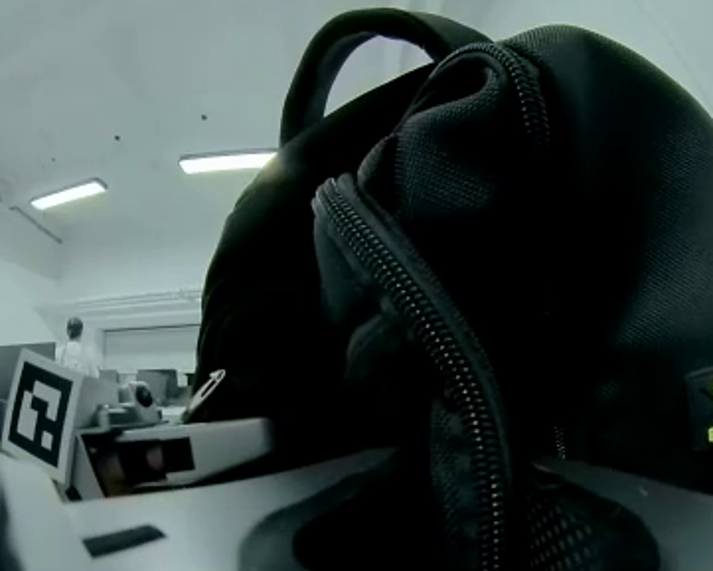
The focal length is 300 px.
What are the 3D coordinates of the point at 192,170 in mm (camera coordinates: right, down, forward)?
(-1446, -971, 2544)

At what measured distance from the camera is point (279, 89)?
2.432 m

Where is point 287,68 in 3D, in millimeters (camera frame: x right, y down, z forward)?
(-646, -1715, 2223)

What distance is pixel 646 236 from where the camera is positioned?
7.6 centimetres

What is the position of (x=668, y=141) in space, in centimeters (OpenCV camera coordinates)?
(11.7, -6.4, 7.1)

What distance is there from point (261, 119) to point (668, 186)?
3241 mm

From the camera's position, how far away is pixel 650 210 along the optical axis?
7.6cm

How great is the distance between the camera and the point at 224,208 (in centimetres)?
353.7

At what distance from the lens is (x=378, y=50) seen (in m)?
2.029

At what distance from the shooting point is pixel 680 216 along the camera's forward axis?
0.069 m

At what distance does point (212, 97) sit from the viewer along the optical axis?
97.09 inches

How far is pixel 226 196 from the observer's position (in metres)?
3.476

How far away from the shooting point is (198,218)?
3521 millimetres
